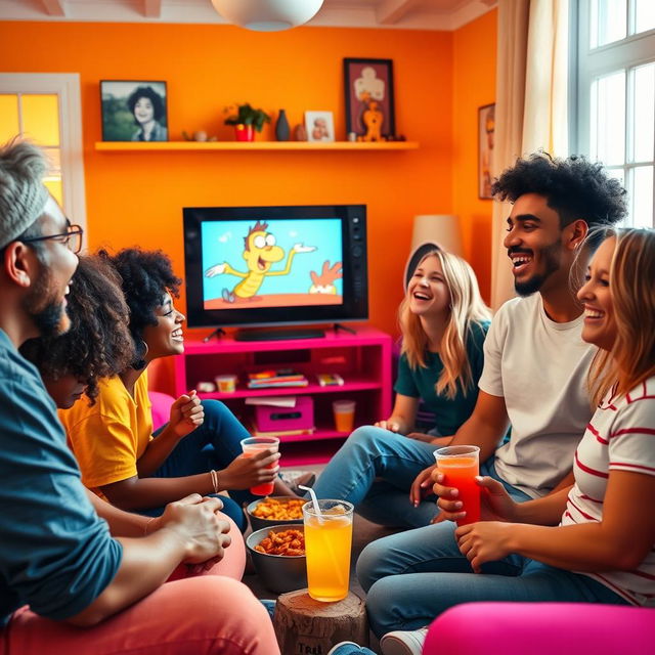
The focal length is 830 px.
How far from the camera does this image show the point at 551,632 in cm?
130

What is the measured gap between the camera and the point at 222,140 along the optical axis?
4.82 metres

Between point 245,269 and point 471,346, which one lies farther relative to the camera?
point 245,269

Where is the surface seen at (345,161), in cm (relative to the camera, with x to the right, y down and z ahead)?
(11, -100, 498)

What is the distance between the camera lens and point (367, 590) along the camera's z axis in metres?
2.08

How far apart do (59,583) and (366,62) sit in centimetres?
427

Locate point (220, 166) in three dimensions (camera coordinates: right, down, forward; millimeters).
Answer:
(-625, -942, 4824)

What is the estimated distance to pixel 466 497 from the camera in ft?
6.02

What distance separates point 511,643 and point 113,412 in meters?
1.13

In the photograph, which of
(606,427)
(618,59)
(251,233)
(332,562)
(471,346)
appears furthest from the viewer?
(251,233)

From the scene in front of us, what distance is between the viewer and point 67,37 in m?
4.60

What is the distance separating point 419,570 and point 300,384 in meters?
2.49

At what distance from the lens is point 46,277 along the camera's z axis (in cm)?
125

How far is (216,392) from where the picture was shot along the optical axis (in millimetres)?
4387

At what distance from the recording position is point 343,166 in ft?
16.3

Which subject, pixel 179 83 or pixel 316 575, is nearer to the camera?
pixel 316 575

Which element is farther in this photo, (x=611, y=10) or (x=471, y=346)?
(x=611, y=10)

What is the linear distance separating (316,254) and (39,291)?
11.2ft

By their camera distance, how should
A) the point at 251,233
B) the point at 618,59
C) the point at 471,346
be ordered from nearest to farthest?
the point at 471,346, the point at 618,59, the point at 251,233

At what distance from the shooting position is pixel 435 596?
1.78 meters

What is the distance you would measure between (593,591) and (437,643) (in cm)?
40

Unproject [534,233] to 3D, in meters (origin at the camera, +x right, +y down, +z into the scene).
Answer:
(0.56, -0.26, 2.25)

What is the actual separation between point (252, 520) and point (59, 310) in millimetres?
1459
